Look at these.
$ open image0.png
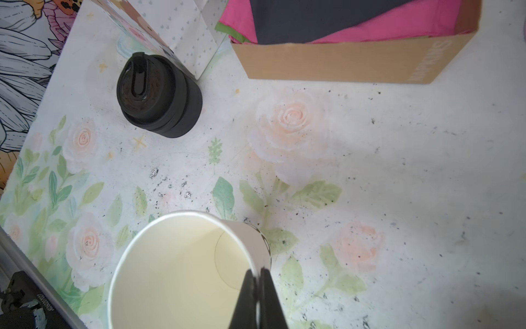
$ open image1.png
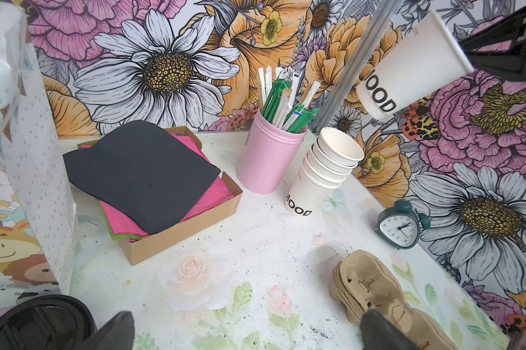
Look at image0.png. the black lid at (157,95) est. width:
7.3 cm
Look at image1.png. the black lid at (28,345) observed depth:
20.6 cm
